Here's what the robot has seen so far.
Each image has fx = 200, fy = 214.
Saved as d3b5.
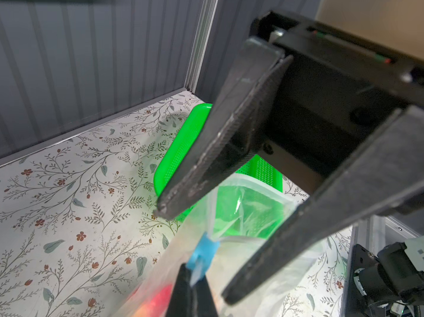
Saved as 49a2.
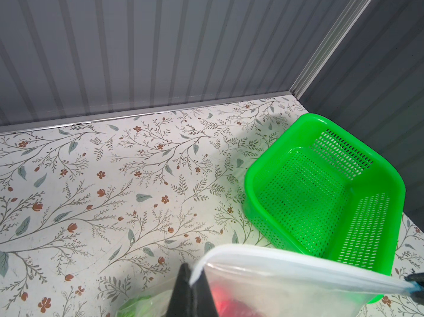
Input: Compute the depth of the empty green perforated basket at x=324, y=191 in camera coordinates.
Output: The camera is 55.4 cm from the empty green perforated basket at x=324, y=191.
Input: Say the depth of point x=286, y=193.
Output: About 51.4 cm.
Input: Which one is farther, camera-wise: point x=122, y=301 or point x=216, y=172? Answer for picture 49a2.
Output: It would be point x=216, y=172.
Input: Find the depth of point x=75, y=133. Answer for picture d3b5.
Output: 50.5 cm from the camera.
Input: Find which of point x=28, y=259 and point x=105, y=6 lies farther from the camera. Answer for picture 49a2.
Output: It would be point x=105, y=6.
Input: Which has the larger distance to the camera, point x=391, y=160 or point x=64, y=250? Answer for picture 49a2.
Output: I'd go with point x=391, y=160.
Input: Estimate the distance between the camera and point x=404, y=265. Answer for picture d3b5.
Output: I'd say 39.9 cm.
